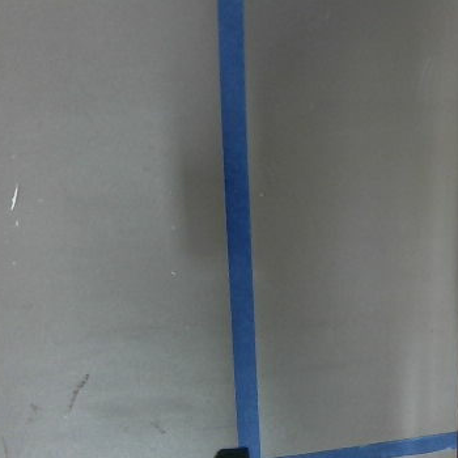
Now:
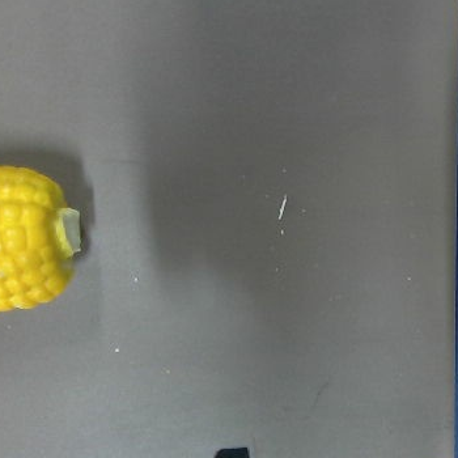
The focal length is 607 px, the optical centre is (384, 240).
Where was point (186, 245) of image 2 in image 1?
out of view
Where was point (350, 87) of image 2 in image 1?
[86, 64]
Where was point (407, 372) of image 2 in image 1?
[178, 370]
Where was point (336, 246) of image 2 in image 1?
[83, 238]
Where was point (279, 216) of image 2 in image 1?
[11, 206]
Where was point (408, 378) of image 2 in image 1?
[180, 377]
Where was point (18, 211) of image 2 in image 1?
out of view
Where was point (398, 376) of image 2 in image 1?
[167, 374]
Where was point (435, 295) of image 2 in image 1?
[205, 290]
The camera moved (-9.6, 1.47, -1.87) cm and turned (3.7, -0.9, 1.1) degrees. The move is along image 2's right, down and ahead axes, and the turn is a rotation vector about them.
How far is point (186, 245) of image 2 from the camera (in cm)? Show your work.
In image 1: out of view, so can't triangulate
Depth ≈ 24.6 cm
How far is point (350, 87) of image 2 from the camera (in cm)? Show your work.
In image 1: (86, 64)
Lens distortion: small
Corrected for the turn = (86, 64) rotated by (-3.7, 0.9, -1.1) degrees = (100, 112)
Shift in x = 100 − 350 = -250 px
Pixels from centre = 100 − 384 = -284 px
Depth = (focal length × move right − pixels from centre × move ahead) ÷ shift = (607 × (-9.6) − (-284) × (-1.87)) ÷ (-250) = (-5827.2 − 531.08) ÷ (-250) = -6358.28 ÷ (-250) = 25.4 cm
